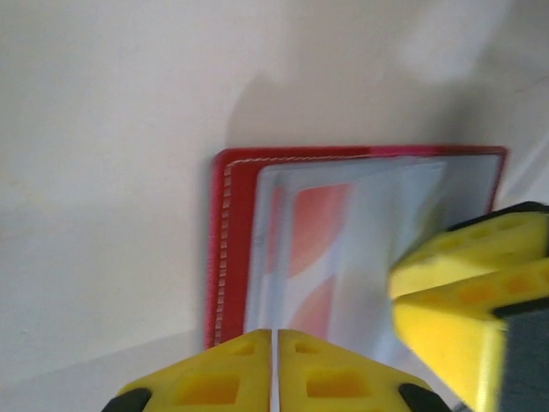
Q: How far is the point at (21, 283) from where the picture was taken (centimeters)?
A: Roughly 7.9 cm from the viewpoint.
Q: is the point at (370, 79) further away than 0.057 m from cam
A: Yes
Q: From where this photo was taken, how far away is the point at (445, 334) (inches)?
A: Roughly 4.5 in from the viewpoint.
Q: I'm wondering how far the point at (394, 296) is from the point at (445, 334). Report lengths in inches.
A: approx 1.7 in
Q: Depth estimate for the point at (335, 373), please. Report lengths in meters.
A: Its depth is about 0.071 m.
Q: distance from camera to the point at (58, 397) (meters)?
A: The depth is 0.091 m.
